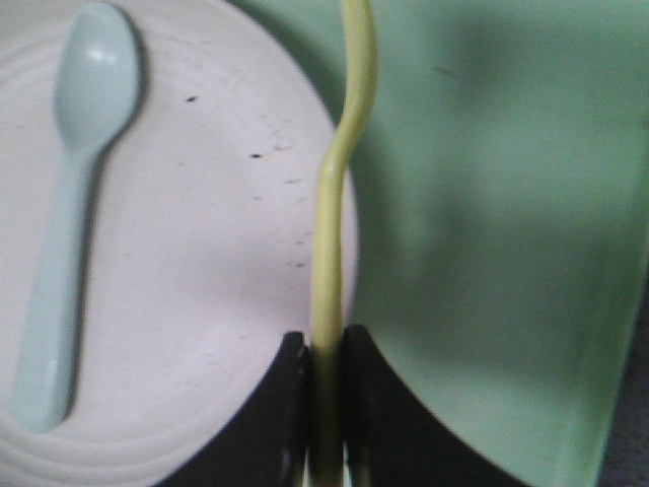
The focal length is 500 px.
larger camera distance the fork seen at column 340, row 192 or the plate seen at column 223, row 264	The plate
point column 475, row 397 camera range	18.7 cm
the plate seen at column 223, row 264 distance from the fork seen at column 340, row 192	9.0 cm
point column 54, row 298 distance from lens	18.6 cm
